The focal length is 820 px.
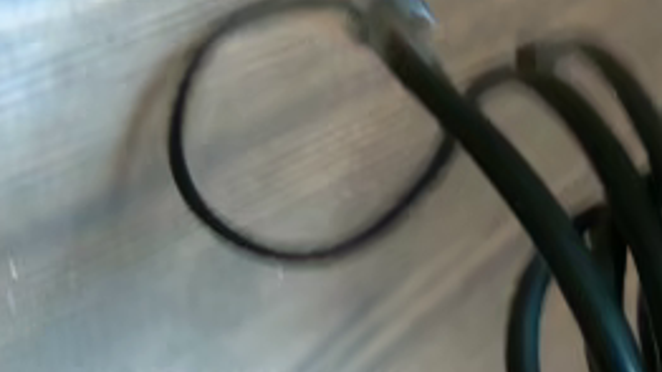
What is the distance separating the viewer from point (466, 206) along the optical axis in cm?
37.1

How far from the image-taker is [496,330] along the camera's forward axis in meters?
0.387

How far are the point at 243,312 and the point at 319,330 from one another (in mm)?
35

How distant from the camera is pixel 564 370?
0.410 m

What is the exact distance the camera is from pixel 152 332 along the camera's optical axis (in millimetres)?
314

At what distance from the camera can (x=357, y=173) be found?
1.131 feet

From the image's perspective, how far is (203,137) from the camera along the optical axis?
0.314 metres

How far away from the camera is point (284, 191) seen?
33.1cm

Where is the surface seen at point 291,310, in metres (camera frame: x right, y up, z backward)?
(-0.015, -0.050, -0.339)

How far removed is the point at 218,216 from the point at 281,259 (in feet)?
0.105

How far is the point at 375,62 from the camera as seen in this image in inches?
13.45

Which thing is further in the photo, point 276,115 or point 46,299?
point 276,115

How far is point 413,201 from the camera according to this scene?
35.8 cm

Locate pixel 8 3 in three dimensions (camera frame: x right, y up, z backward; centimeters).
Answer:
(-10.5, 6.0, -28.0)

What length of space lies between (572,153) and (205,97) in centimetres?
18.5

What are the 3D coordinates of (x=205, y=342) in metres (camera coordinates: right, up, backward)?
(-0.047, -0.060, -0.324)

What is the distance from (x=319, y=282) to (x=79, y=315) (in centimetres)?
9.4

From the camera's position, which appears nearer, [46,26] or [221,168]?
[46,26]

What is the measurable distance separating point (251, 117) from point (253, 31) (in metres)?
0.033

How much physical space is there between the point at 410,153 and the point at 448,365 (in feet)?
0.333
